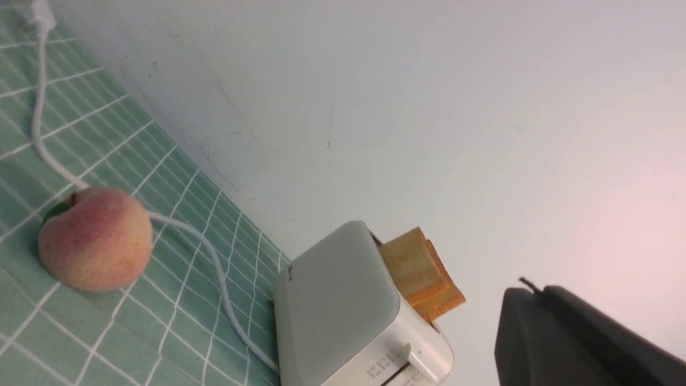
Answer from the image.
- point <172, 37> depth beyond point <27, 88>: 164 millimetres.
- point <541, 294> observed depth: 110 millimetres.
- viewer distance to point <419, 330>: 491 millimetres.
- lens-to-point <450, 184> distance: 780 millimetres.
